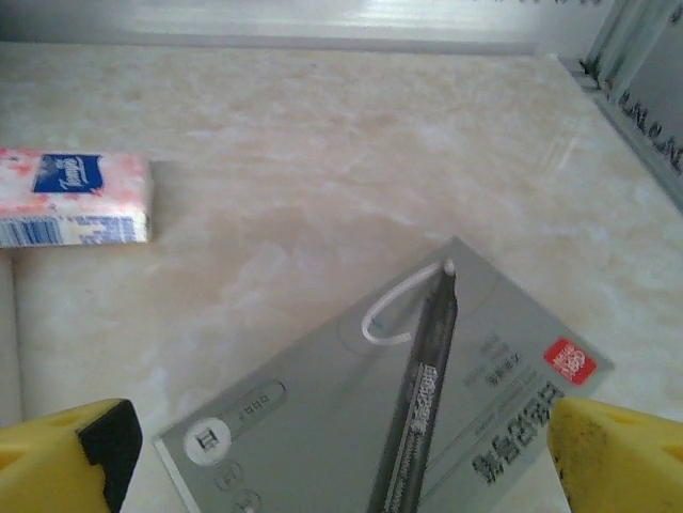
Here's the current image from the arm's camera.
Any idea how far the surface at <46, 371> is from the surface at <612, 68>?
52.2 cm
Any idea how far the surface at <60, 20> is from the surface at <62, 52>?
5.9 cm
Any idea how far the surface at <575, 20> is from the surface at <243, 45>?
32.7 cm
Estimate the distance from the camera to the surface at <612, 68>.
41.6 cm
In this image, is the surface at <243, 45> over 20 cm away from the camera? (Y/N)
Y
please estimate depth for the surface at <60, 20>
38.3 cm
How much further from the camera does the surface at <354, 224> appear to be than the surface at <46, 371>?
6.5 cm
